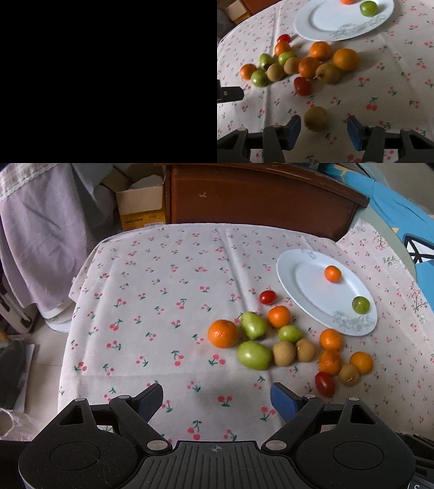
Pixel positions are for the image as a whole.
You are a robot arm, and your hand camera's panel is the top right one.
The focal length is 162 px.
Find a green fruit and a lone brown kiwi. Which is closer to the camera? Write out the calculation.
Green fruit: at (369, 8), depth: about 25.0 cm
Lone brown kiwi: at (316, 118), depth: about 16.5 cm
Comparison: 16.5 < 25.0
Closer: lone brown kiwi
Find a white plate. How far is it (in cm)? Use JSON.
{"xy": [323, 22], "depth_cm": 30.4}
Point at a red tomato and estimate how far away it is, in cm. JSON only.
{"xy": [302, 86], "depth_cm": 20.9}
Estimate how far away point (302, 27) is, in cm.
30.2
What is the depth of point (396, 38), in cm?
22.1
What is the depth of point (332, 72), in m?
0.199
